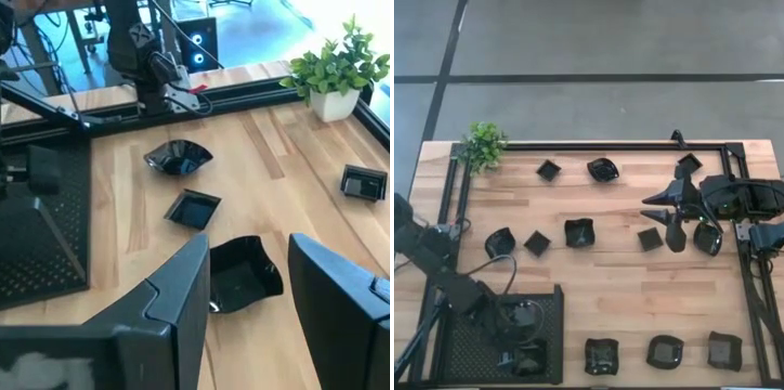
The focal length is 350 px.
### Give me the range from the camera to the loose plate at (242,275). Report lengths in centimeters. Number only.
42.9

